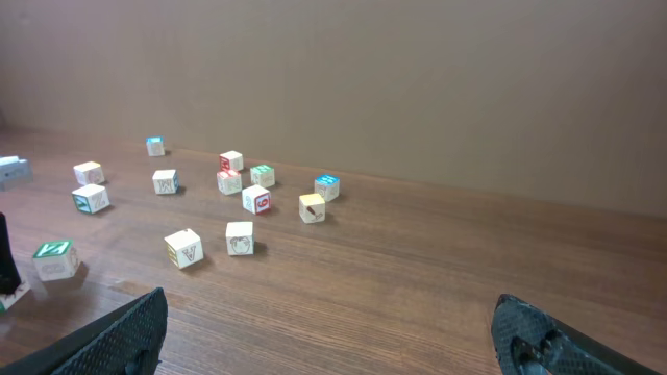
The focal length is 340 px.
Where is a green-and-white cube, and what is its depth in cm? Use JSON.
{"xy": [56, 261], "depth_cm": 35.2}
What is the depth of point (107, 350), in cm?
7.0
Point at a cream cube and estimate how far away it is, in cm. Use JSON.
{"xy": [183, 241], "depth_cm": 38.2}
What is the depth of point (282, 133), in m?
0.66
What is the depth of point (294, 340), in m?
0.30
